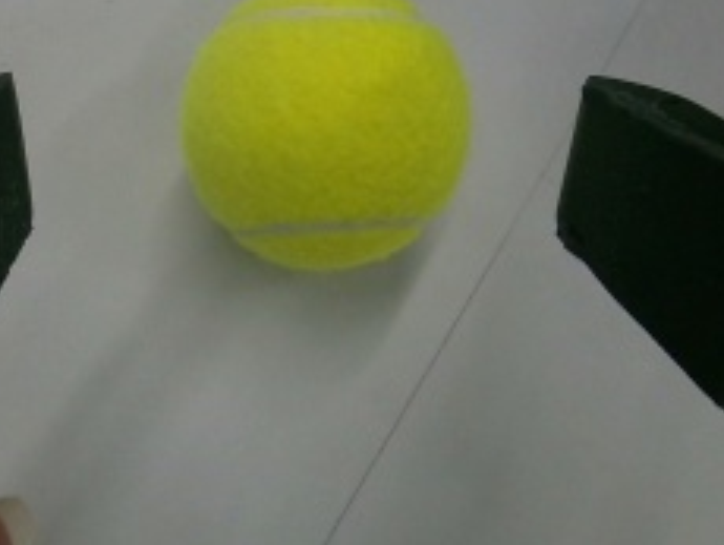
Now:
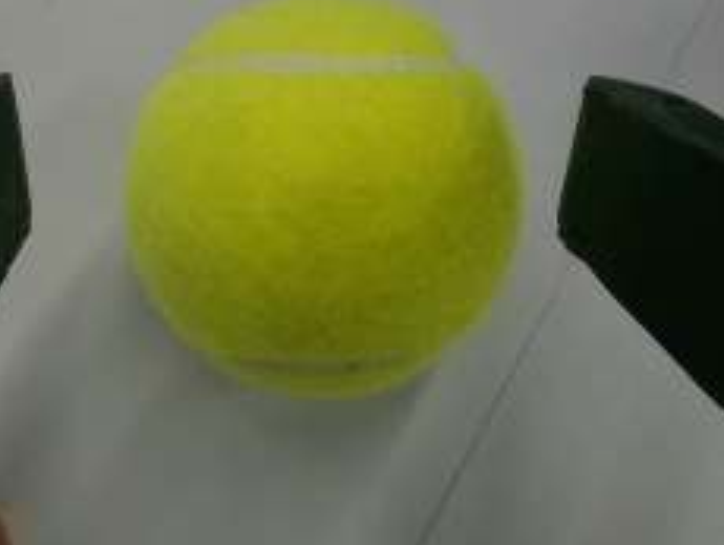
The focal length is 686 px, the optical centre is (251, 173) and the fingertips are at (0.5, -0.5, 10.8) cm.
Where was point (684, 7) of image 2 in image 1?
[618, 15]
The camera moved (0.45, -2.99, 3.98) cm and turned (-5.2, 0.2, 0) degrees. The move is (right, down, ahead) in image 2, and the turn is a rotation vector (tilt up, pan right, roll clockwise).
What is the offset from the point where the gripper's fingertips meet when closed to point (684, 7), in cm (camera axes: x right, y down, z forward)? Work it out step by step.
Same point in image 1: (618, 15)
Lens distortion: small
Corrected for the turn = (618, 15) rotated by (5.2, -0.2, 0) degrees = (624, -52)
Disparity in x = 624 - 684 = -60 px
Pixels from centre = 624 - 251 = 373 px
Depth = (focal length × move right - pixels from centre × move ahead) / disparity = (686 × 0.45 - 373 × 3.98) / (-60) = (308.7 - 1484.54) / (-60) = -1175.84 / (-60) = 19.6 cm
Right of the camera = (x - centre x) × depth / focal length = (684 - 251) × 19.6 / 686 = 12.4 cm
Down from the camera = (y - centre y) × depth / focal length = (7 - 173) × 19.6 / 686 = -4.7 cm
Offset = (right, down, depth) - fingertips = (12.4, -4.7, 19.6) - (0.5, -0.5, 10.8) = (11.9, -4.2, 8.8) cm
Between the fingers? no
